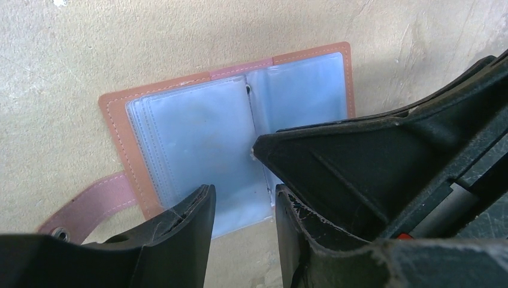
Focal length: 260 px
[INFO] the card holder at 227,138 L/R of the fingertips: Left.
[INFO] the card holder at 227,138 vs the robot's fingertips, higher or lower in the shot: Higher.
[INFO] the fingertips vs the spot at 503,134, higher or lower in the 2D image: Lower.
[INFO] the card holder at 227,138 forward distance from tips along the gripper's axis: 0.032 meters.
